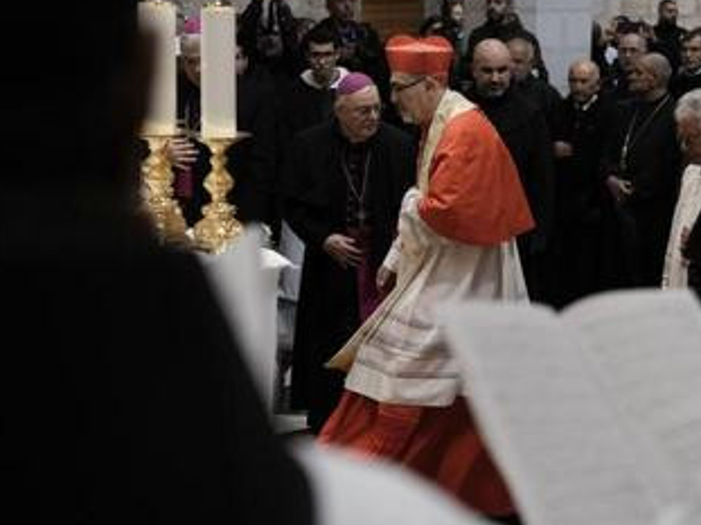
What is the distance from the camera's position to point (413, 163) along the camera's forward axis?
252 inches

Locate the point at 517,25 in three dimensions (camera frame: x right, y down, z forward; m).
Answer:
(1.01, -1.43, 9.24)

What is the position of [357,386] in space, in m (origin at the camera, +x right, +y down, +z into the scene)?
(0.03, 0.45, 5.67)

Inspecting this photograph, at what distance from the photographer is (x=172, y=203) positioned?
3907mm

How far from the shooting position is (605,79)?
33.9 ft

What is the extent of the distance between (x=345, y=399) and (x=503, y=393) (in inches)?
175

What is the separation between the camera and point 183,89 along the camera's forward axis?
7.22m

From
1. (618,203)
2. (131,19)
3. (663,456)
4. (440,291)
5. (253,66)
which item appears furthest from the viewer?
(253,66)

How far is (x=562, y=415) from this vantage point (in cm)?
148

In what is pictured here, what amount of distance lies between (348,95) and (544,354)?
4.69 metres

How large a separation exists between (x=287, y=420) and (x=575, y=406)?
4913 millimetres

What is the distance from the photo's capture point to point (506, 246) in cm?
575

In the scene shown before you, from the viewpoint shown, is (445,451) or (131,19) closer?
(131,19)

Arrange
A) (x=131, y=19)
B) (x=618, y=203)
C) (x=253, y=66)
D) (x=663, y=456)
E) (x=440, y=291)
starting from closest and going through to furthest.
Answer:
(x=131, y=19)
(x=663, y=456)
(x=440, y=291)
(x=618, y=203)
(x=253, y=66)

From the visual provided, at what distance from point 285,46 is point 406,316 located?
4.12 metres

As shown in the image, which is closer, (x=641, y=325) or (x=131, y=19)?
(x=131, y=19)

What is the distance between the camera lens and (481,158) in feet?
18.0

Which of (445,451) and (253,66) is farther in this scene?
(253,66)

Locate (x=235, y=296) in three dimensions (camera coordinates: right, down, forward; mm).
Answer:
(-130, 38, 1790)

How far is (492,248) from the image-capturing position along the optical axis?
18.8 feet

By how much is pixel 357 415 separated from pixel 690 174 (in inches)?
62.2

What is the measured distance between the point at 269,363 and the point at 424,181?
2.27 metres

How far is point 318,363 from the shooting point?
6.41 m
